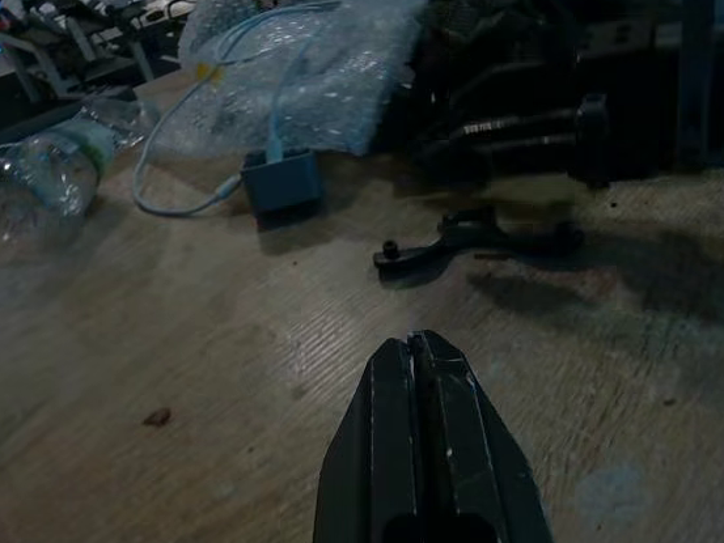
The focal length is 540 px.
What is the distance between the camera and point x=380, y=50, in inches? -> 12 in
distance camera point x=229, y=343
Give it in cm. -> 24 cm
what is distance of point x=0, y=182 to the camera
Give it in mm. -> 342 mm
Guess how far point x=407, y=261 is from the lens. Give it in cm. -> 26 cm
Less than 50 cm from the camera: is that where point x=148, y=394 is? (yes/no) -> yes
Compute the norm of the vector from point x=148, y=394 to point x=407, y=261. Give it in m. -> 0.13 m
